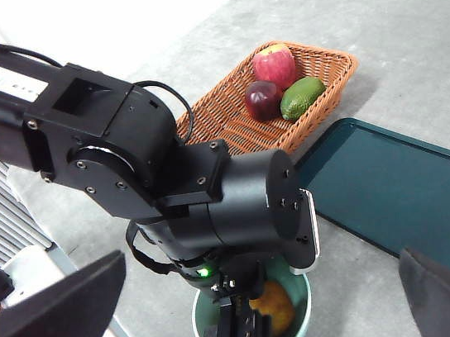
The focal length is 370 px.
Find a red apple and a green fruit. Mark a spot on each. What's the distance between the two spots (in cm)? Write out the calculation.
Red apple: at (273, 64), depth ≈ 59.2 cm
Green fruit: at (300, 96), depth ≈ 54.3 cm
Difference in the image plane ≈ 7.1 cm
Depth difference = 59.2 − 54.3 = 4.9 cm
Straight-line distance = √(difference in the image plane² + depth difference²) = √(7.1² + 4.9²) = 8.6 cm
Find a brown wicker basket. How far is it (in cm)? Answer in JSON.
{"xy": [223, 118], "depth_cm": 62.0}
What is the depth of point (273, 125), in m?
0.590
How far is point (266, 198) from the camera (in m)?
0.224
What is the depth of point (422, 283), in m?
0.106
